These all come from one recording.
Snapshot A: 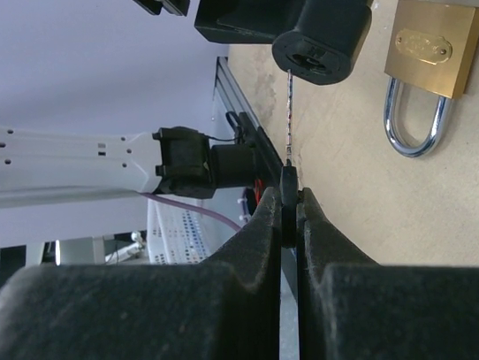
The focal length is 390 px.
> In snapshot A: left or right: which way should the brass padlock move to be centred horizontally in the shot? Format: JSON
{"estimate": "left"}
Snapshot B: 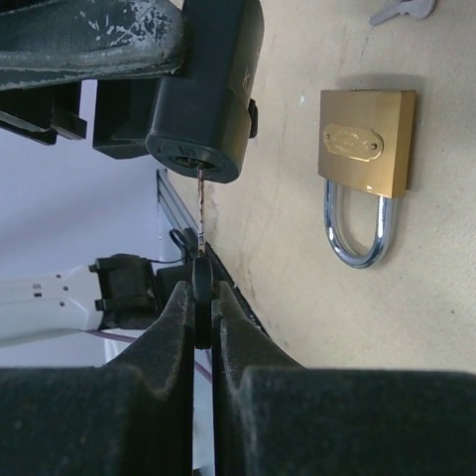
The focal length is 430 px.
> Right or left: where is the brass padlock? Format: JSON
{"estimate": "right"}
